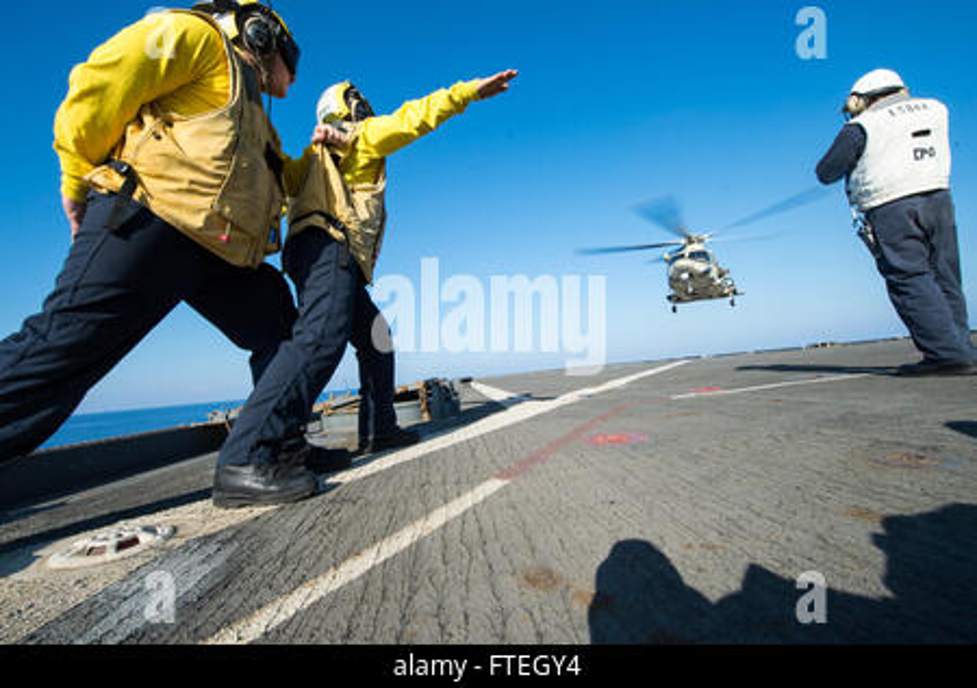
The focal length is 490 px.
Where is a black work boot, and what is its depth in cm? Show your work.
Position in the image: (261, 485)
Edges: (213, 489), (318, 482)
Span in the image = √((318 − 213)² + (489 − 482)²) = 105 px
Real span ≈ 27.3 cm
Depth = focal length × real span / span in the image = 490 × 27.3 / 105 = 127.4 cm
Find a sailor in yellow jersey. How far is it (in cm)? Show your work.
Position in the image: (348, 259)
Edges: (309, 463), (387, 116)
Span in the image = √((387 − 309)² + (463 − 116)²) = 356 px
Real span ≈ 117.8 cm
Depth = focal length × real span / span in the image = 490 × 117.8 / 356 = 162.1 cm
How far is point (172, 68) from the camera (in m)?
1.179
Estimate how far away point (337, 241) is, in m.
1.552
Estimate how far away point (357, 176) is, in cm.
174.6
